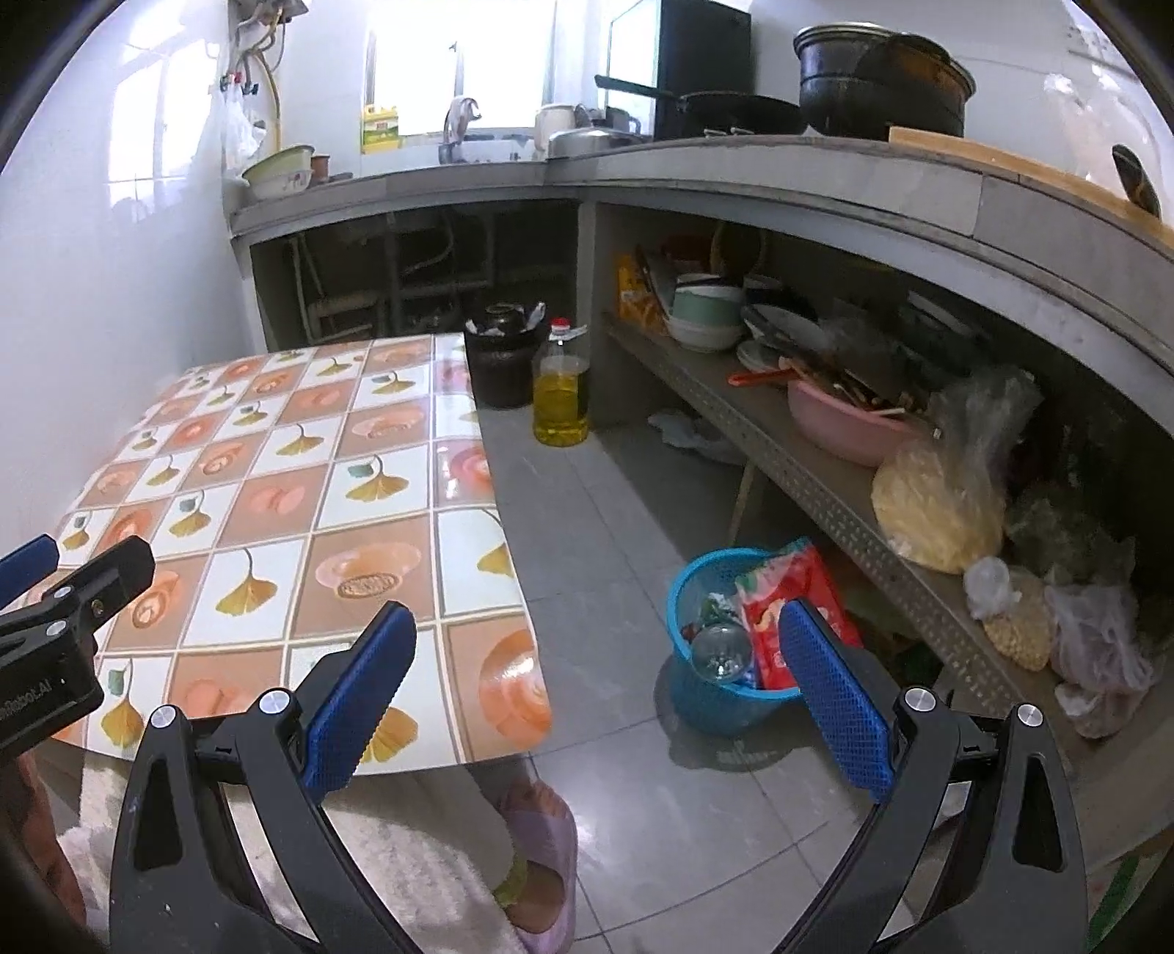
### camera to the red snack bag distance pls
58.5 cm

### 6 cm: is the bottle located at (560, 362) wider than that?
yes

### How far from the camera would you say the blue bin is?
53.6 cm

